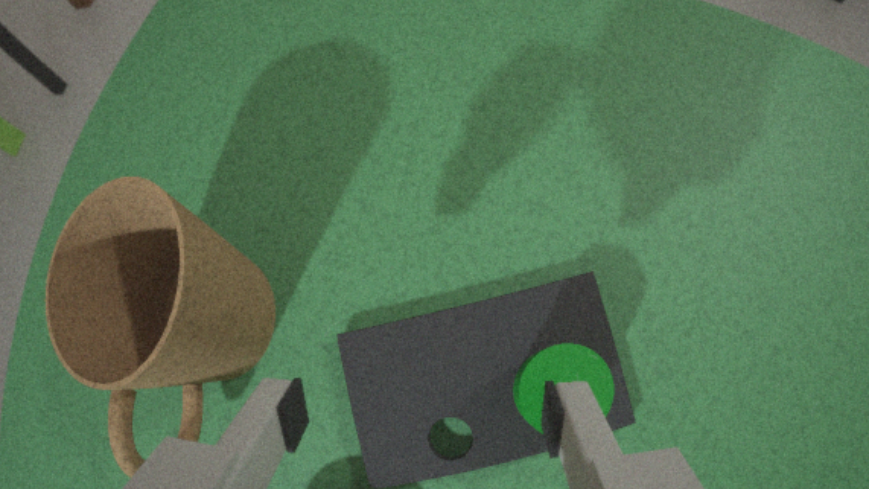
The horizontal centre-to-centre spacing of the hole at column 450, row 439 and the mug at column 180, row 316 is 12.8 cm.
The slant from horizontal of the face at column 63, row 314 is 87 deg.
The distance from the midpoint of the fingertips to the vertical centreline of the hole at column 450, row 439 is 1.9 cm.
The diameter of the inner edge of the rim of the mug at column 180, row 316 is 7.4 cm.
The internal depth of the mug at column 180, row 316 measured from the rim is 7.6 cm.
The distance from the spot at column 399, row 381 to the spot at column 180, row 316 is 9.4 cm.
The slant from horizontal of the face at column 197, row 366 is 86 deg.
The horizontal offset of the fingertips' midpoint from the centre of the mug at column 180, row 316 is 11.8 cm.
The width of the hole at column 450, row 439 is 1.9 cm.
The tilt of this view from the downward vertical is 18 deg.
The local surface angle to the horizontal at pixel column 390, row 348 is 0 deg.
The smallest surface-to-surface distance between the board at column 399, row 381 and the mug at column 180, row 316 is 3.4 cm.
